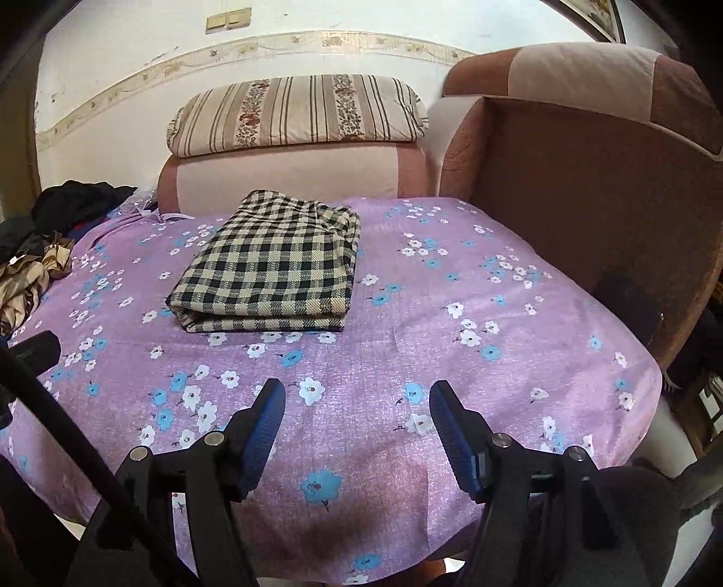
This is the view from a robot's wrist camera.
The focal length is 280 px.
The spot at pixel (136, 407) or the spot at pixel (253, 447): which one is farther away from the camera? The spot at pixel (136, 407)
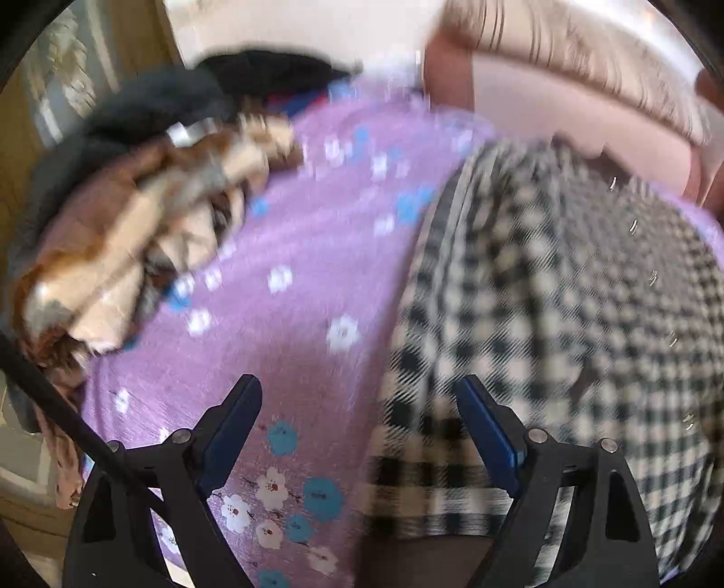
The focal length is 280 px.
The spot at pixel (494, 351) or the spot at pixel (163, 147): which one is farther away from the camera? The spot at pixel (163, 147)
